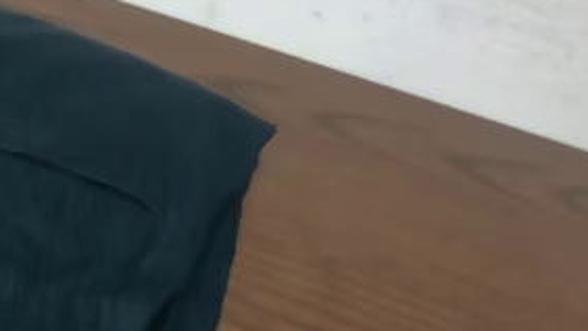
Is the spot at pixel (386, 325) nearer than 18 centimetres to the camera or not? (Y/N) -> N
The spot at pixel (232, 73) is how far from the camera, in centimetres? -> around 52.6 centimetres
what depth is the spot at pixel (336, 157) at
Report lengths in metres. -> around 0.477 metres
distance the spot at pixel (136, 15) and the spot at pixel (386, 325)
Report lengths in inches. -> around 13.4 inches
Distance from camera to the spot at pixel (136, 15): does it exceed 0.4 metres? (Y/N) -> Y
